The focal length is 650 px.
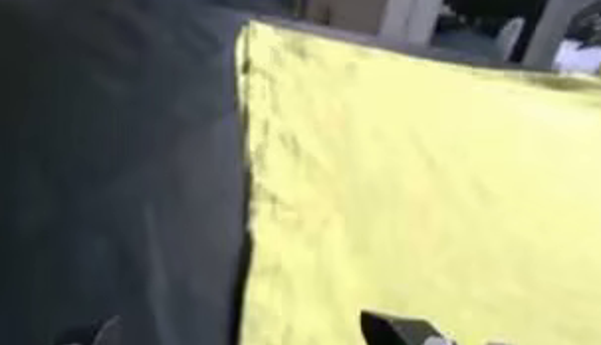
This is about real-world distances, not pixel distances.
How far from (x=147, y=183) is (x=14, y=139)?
8.9cm

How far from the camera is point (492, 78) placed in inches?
25.97

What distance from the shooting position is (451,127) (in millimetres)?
537

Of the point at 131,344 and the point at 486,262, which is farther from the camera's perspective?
the point at 486,262

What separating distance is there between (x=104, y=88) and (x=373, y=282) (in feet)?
0.81

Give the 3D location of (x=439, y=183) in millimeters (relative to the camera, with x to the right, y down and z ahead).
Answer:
(92, 7, 455)

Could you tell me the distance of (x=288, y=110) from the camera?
498 millimetres

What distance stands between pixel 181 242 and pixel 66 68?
0.22 m

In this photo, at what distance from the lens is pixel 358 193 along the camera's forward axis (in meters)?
0.42

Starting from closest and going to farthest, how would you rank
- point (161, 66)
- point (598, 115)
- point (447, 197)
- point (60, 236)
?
point (60, 236), point (447, 197), point (161, 66), point (598, 115)

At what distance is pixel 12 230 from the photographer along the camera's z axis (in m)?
0.31

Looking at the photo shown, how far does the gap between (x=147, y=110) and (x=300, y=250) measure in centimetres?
17.3

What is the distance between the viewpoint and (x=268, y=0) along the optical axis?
11.413ft

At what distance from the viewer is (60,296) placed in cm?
28.5

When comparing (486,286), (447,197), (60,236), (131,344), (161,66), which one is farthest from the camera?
(161,66)

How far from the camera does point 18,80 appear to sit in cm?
44.7

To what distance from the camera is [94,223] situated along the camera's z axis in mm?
335

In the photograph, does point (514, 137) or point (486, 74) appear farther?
point (486, 74)

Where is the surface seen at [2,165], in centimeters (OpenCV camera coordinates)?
(-17.2, -0.4, 35.7)

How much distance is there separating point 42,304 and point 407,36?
3.844 ft

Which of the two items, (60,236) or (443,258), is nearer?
(60,236)

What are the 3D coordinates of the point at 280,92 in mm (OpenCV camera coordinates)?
(-18, -64, 520)

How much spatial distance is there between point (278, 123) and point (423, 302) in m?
0.18
